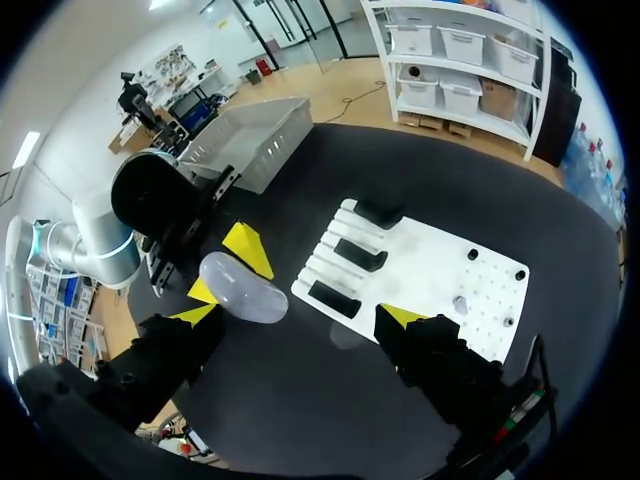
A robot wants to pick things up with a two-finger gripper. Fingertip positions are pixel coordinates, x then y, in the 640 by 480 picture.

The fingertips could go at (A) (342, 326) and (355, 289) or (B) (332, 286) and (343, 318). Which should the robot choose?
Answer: A

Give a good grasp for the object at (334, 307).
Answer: [[328, 317], [346, 286]]

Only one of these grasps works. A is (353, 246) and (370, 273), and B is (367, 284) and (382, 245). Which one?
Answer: B

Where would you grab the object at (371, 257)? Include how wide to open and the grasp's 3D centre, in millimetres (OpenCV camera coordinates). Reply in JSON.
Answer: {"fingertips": [[353, 274], [369, 244]], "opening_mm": 42, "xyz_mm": [67, 32, 250]}

